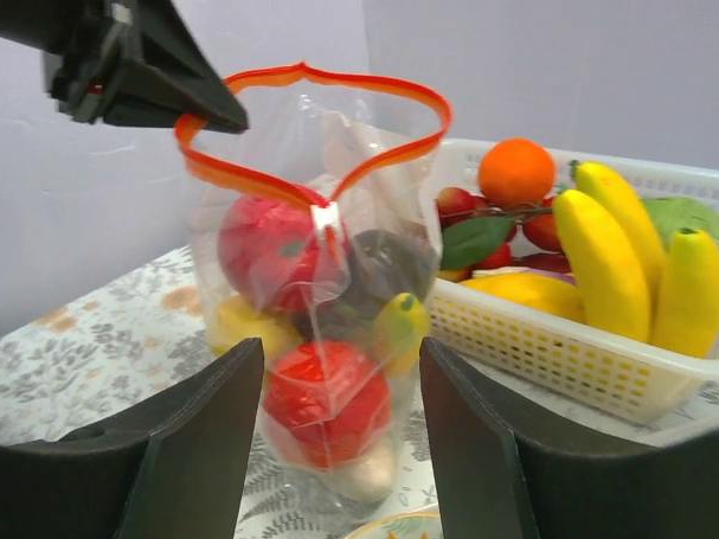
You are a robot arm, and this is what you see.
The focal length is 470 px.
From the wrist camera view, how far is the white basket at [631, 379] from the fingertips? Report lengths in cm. 23.4
